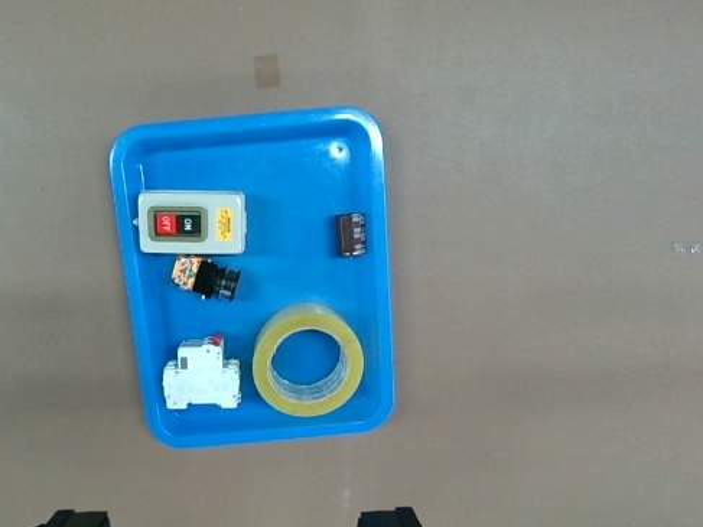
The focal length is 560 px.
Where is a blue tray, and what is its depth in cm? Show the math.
Position in the image: (305, 166)
Edge pixels: (242, 117), (271, 439)
Apparent span = sqrt((271 - 242)^2 + (439 - 117)^2) = 323 px
Real span: about 33.1 cm
Depth = focal length * real span / apparent span = 560 * 33.1 / 323 = 57.4 cm
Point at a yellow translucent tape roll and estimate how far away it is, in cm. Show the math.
Position in the image: (296, 400)
Edge pixels: (308, 303), (308, 416)
Apparent span = 416 - 303 = 113 px
Real span: about 11.6 cm
Depth = focal length * real span / apparent span = 560 * 11.6 / 113 = 57.5 cm
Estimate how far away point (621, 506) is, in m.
0.660
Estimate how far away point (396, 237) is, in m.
0.585
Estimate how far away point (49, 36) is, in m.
0.535
